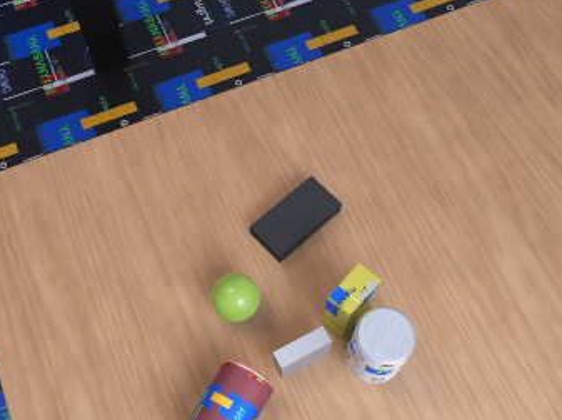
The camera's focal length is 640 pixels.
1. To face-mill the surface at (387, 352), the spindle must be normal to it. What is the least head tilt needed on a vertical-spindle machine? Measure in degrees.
2
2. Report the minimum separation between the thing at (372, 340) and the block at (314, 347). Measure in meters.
0.024
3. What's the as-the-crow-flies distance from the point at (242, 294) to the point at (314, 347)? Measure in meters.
0.117
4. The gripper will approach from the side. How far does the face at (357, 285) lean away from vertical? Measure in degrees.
89
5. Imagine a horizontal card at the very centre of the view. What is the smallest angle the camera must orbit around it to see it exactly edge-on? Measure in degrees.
62
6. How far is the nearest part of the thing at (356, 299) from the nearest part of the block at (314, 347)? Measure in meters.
0.018
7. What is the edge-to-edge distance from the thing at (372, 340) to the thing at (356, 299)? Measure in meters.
0.010
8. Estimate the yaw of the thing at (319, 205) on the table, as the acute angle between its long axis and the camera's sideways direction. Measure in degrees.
43
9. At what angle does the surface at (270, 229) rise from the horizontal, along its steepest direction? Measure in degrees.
0
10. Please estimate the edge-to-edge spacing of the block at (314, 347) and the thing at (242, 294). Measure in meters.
0.065
